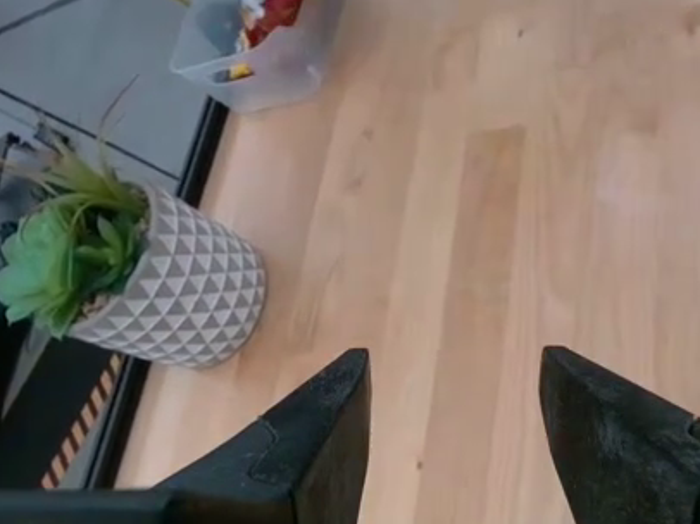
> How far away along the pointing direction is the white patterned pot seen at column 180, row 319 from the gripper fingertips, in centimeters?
28.7 cm
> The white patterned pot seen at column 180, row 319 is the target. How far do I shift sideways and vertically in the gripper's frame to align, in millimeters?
183 mm left, 116 mm down
